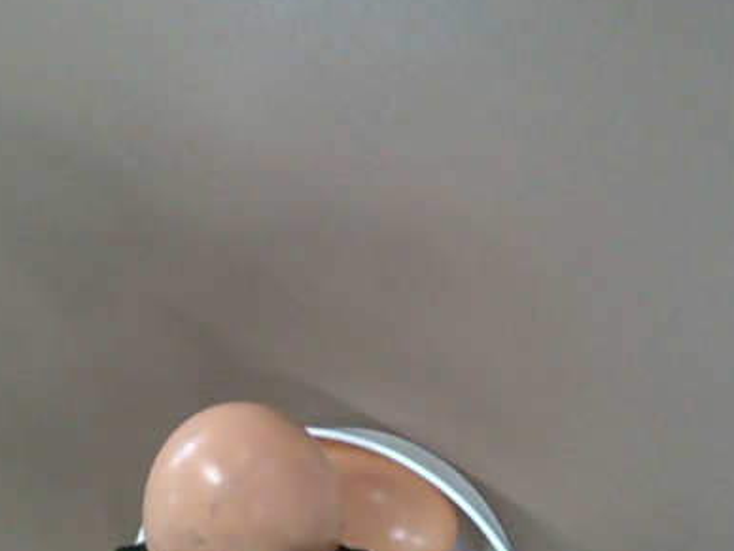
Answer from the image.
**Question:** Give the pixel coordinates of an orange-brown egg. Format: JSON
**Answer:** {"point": [243, 514]}

